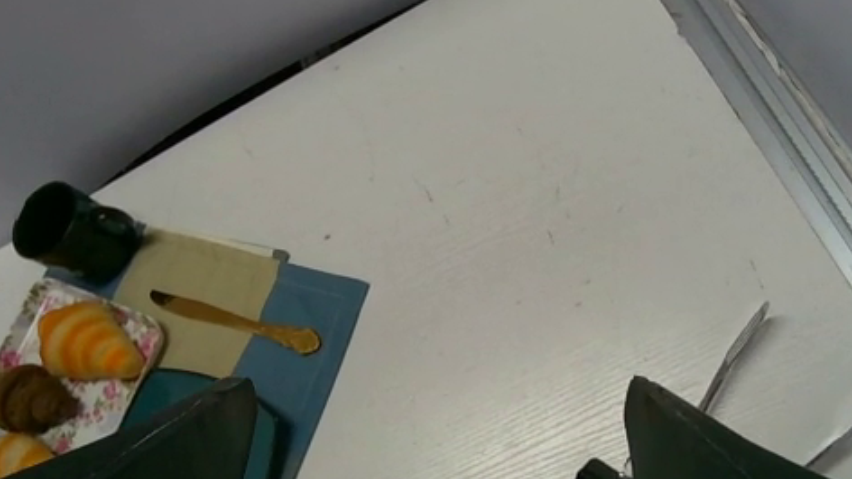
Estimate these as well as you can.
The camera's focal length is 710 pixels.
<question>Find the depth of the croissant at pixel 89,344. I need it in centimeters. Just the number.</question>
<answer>71.4</answer>
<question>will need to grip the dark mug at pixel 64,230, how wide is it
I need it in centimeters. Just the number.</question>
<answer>7.6</answer>
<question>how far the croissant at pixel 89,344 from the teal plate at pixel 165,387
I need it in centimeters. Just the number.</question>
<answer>10.0</answer>
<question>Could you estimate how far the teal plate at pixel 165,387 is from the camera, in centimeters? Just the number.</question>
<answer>69.1</answer>
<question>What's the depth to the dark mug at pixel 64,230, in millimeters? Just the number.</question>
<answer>766</answer>
